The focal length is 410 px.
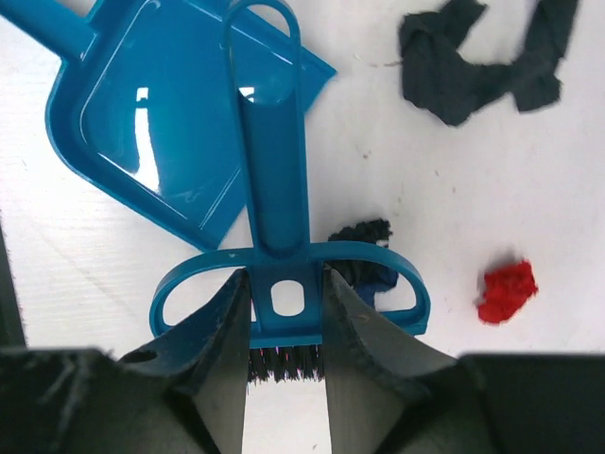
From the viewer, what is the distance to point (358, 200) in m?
0.254

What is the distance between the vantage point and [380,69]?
0.773ft

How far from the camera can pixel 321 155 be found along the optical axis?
244 mm

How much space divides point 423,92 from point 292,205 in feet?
0.450

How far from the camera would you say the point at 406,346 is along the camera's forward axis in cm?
7.9

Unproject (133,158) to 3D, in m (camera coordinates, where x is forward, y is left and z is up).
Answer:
(0.226, 0.096, 0.039)

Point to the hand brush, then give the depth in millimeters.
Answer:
[277,170], 123 millimeters

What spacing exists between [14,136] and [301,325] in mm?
191

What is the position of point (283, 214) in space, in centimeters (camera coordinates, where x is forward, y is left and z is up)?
(12.9, 0.7, 0.4)

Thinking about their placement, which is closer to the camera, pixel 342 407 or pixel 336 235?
pixel 342 407

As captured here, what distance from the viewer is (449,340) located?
292 millimetres

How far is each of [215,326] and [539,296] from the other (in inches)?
10.96

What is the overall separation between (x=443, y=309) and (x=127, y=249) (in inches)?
8.37

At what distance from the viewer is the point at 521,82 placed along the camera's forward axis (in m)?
0.229

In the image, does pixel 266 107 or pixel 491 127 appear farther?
pixel 491 127

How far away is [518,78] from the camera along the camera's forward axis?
22.7cm

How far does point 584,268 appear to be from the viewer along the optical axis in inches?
11.56

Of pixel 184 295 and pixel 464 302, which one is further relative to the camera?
pixel 464 302
